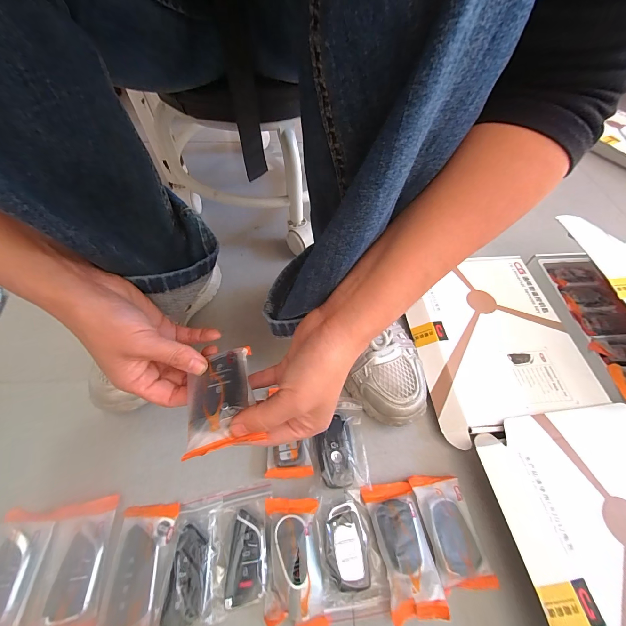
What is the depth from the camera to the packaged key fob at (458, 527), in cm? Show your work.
Edge pixels: (435, 476), (472, 589)
Real span across the line of sight ≈ 11.9 cm
Span in the image = √((472 − 435)² + (589 − 476)²) = 119 px
Focal length ≈ 300 px
Depth = focal length × real span / span in the image = 300 × 11.9 / 119 = 30.0 cm
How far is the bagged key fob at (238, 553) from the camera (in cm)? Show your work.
Edge pixels: (243, 489), (238, 608)
Real span across the line of sight ≈ 11.5 cm
Span in the image = √((243 − 238)² + (608 − 489)²) = 119 px
Depth = focal length × real span / span in the image = 300 × 11.5 / 119 = 29.0 cm
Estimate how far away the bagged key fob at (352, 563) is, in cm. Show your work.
Edge pixels: (342, 489), (359, 618)
Real span across the line of sight ≈ 12.7 cm
Span in the image = √((359 − 342)² + (618 − 489)²) = 130 px
Depth = focal length × real span / span in the image = 300 × 12.7 / 130 = 29.3 cm
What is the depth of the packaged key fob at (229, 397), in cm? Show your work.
Edge pixels: (248, 347), (182, 461)
Real span across the line of sight ≈ 10.3 cm
Span in the image = √((248 − 182)² + (461 − 347)²) = 132 px
Depth = focal length × real span / span in the image = 300 × 10.3 / 132 = 23.4 cm
